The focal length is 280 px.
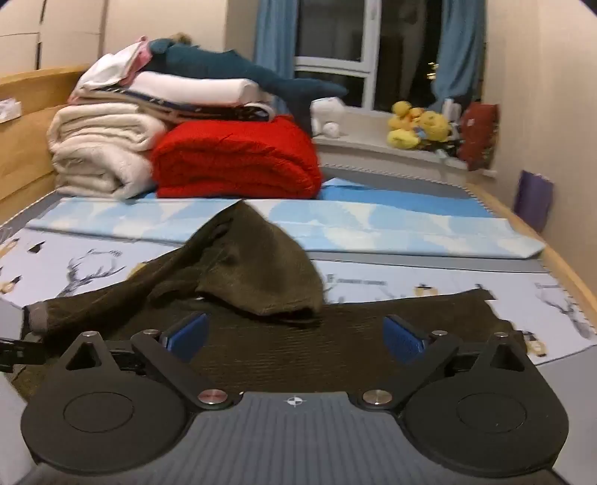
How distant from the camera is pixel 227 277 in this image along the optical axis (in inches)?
20.63

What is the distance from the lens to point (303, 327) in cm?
44.7

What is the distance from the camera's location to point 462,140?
126.4cm

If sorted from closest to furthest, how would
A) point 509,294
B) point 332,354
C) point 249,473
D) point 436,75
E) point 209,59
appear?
point 249,473 → point 332,354 → point 509,294 → point 209,59 → point 436,75

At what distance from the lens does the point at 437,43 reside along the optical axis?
149.4 centimetres

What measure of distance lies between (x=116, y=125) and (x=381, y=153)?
1198 mm

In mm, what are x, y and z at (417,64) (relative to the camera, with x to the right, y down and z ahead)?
(945, -1454, 1659)

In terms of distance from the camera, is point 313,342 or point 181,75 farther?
point 181,75

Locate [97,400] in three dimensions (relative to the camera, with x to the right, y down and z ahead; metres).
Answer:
(-0.047, 0.035, 0.046)

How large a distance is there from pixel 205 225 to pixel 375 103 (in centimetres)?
190.0

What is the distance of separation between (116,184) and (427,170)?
4.661ft

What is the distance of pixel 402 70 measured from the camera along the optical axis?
1.726 m

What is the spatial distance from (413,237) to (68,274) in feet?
3.046

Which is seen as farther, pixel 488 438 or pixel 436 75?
pixel 436 75

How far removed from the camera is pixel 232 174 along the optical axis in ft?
2.824

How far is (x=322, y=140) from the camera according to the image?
4.254ft

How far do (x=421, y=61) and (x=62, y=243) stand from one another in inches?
95.79

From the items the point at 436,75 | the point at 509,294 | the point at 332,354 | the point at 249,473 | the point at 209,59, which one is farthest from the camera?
the point at 436,75

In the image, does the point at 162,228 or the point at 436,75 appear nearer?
the point at 162,228

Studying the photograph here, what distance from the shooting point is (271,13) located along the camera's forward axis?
1.385m

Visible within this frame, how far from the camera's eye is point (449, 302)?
1.661 ft

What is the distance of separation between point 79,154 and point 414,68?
7.352ft

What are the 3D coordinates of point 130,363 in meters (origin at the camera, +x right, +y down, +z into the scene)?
(-0.055, 0.037, 0.075)
